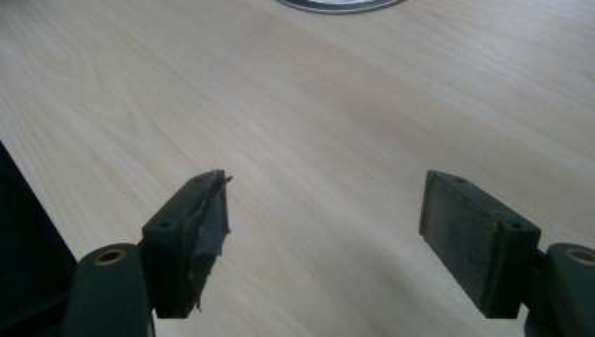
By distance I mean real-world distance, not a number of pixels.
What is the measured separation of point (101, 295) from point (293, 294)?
0.093m

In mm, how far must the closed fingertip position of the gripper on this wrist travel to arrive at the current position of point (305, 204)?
42

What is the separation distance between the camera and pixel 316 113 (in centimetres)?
17.8

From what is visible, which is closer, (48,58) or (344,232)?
(344,232)

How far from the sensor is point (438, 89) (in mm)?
176

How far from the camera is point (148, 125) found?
0.624 feet

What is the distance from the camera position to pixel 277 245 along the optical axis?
5.73 inches

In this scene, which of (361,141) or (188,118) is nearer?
(361,141)

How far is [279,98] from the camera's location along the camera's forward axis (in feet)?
0.611

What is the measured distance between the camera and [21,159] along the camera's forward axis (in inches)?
7.50

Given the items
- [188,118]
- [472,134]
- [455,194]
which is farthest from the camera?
[188,118]

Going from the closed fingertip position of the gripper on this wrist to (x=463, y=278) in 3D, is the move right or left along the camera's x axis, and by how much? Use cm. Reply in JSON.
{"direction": "right", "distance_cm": 3.5}

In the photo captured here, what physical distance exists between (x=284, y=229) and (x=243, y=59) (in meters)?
0.122

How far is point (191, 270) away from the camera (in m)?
0.071

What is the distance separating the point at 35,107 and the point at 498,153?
292mm

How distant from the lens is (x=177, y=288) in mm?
67

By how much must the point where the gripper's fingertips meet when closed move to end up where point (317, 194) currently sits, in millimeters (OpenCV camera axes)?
(2, 4, 42)

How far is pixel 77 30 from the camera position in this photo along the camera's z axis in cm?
24.7

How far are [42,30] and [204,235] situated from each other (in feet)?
0.945

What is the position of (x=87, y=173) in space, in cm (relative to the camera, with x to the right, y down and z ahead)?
(-12.4, 0.2, 17.9)

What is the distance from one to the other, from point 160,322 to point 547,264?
144 mm

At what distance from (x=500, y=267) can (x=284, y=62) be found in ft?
0.557

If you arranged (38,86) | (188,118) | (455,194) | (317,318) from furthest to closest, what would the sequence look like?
(38,86) → (188,118) → (317,318) → (455,194)

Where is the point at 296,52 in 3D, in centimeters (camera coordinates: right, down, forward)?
(0.0, -7.8, 20.3)

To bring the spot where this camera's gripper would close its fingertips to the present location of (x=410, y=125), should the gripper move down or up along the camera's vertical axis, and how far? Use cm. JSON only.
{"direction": "up", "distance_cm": 3.2}

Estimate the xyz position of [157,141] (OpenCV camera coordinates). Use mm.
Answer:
(-84, -17, 183)

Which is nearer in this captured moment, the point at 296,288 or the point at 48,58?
the point at 296,288
